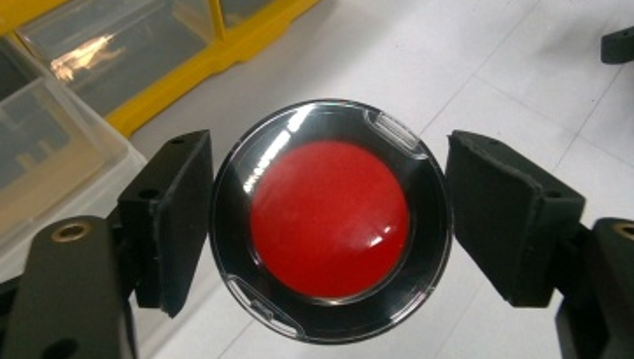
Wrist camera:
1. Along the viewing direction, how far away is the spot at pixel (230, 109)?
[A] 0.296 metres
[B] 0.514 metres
A
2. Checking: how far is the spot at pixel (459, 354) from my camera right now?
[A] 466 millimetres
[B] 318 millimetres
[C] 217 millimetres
C
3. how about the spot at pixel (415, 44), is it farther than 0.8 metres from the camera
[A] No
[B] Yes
A
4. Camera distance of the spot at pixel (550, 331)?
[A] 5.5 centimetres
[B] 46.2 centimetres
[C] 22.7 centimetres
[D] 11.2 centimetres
C
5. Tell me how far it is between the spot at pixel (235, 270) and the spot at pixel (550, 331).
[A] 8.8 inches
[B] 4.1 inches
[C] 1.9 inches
A
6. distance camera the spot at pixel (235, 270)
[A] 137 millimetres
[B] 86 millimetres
B
